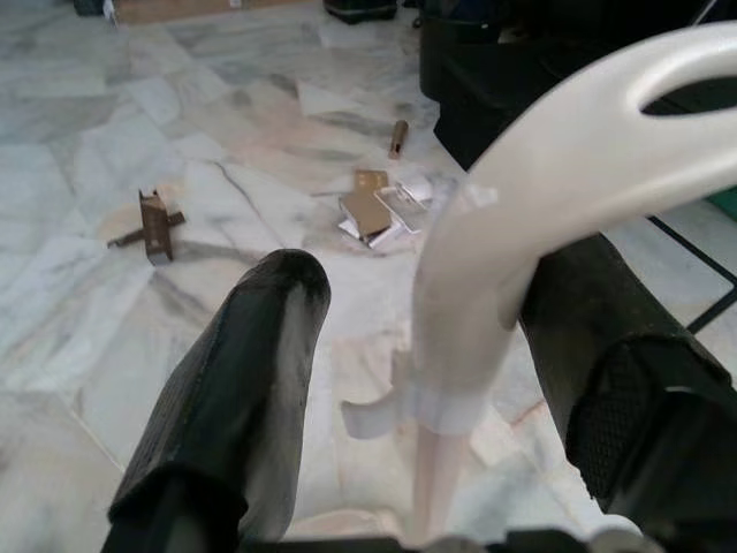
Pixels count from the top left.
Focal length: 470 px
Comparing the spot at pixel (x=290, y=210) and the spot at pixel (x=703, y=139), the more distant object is the spot at pixel (x=290, y=210).
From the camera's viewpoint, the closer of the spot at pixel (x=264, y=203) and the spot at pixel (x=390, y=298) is the spot at pixel (x=390, y=298).
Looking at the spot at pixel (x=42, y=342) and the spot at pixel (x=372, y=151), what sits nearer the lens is the spot at pixel (x=42, y=342).
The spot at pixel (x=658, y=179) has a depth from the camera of eighty-nine millimetres.
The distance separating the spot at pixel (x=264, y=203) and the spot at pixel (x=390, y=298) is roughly four hundred forty-one millimetres.
